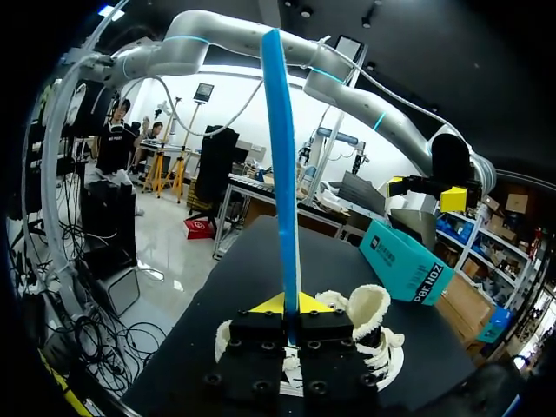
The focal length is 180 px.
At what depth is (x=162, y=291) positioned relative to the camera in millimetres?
947

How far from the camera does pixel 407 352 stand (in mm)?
236

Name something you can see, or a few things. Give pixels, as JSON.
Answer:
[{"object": "upright insole", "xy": [280, 174]}]

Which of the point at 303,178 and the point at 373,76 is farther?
the point at 373,76

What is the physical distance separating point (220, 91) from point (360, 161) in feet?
10.163

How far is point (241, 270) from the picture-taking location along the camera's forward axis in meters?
0.348

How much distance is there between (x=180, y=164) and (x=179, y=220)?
3.226 ft

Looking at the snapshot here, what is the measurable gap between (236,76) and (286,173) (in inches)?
161.39

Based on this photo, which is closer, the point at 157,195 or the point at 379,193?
the point at 157,195

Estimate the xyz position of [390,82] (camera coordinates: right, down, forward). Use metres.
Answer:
(1.736, -2.404, 2.101)

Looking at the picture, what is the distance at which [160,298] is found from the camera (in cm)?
88.1

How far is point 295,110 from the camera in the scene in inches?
113.23

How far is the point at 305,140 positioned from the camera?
3.038 m

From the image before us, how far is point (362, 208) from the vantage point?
2839 mm

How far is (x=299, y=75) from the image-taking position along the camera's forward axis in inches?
97.14

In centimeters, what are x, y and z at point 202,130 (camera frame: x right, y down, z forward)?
(-173.1, -181.4, 300.1)

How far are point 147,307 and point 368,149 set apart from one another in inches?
149.18

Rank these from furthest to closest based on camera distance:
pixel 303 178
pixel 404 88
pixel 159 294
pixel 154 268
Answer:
pixel 404 88
pixel 303 178
pixel 154 268
pixel 159 294
